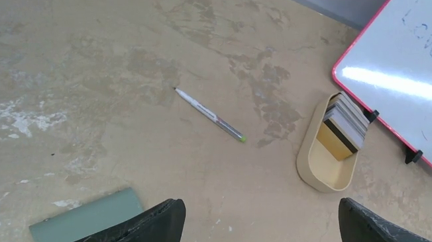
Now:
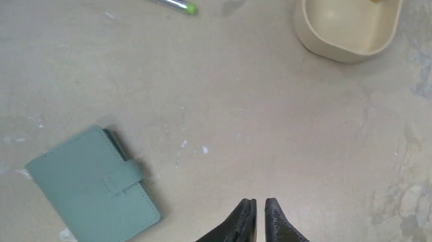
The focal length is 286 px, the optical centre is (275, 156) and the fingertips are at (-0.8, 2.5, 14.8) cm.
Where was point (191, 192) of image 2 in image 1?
out of view
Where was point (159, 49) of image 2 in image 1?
[218, 156]
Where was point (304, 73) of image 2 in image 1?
[297, 192]
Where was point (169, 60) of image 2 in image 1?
[222, 165]
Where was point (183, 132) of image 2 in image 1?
[219, 213]
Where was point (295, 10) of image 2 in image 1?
[299, 154]
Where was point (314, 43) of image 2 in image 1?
[307, 175]
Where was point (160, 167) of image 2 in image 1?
[198, 235]
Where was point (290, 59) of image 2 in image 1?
[290, 182]
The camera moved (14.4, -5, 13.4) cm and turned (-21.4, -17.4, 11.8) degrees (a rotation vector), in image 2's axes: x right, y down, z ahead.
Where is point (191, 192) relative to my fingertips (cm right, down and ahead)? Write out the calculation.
In image 1: out of view, so can't triangulate
Depth by eye ≈ 29.4 cm
Right of the camera = (x - centre x) · depth / focal length = (191 - 275) · 29.4 / 286 = -8.6 cm
Down from the camera = (y - centre y) · depth / focal length = (192 - 156) · 29.4 / 286 = 3.7 cm
Offset = (right, down, depth) - fingertips = (-8.6, 3.7, 29.4) - (-0.8, 2.5, 14.8) = (-7.8, 1.2, 14.6) cm
Between the fingers? no
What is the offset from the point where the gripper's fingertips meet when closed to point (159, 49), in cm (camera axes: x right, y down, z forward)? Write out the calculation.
In image 1: (218, 156)
Lens distortion: small
Without the rotation = (218, 156) rotated by (21.4, 17.4, -11.8) degrees = (295, 48)
Parallax in x = 295 - 159 = 136 px
Pixels from centre = 295 - 275 = 20 px
Depth = (focal length · move right - pixels from centre · move ahead) / parallax = (286 · 14.4 - 20 · 13.4) / 136 = (4118.4 - 268) / 136 = 3850.4 / 136 = 28.3 cm
Right of the camera ≈ -11.6 cm
Down from the camera ≈ -10.8 cm
Offset = (right, down, depth) - fingertips = (-11.6, -10.8, 28.3) - (-0.8, 2.5, 14.8) = (-10.8, -13.3, 13.5) cm
Between the fingers? no
